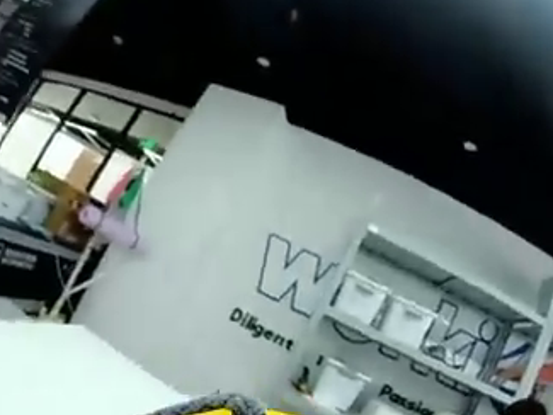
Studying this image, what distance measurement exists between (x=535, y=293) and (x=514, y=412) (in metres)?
1.92

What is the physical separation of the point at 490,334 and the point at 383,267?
1.10 metres

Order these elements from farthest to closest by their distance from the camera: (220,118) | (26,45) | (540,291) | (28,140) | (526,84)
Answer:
(28,140) > (220,118) > (540,291) > (526,84) > (26,45)

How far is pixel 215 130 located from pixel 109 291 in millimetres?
1632

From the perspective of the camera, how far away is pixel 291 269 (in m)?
2.71

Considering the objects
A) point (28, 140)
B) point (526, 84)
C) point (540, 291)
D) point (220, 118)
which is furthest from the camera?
point (28, 140)

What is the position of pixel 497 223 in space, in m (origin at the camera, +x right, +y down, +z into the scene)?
(1.923, 0.084, 2.705)

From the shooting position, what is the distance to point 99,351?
913 mm

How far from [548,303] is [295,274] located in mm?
2016

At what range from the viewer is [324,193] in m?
2.88

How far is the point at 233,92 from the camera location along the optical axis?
10.337 feet

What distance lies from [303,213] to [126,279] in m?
1.52

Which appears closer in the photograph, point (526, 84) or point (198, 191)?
point (526, 84)

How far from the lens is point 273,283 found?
2.69 m

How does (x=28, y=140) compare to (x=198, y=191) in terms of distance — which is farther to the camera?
(x=28, y=140)

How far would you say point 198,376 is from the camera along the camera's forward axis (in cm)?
248.6

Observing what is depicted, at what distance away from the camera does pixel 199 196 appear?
2.88m

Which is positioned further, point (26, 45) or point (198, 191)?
point (198, 191)

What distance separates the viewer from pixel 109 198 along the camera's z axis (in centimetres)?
235.1

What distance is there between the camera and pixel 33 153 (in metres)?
3.95

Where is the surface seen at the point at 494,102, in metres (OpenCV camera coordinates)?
(1.367, -0.686, 1.898)

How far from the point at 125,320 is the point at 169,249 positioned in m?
0.69

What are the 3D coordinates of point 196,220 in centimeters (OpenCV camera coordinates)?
(-63.4, 9.8, 282.2)
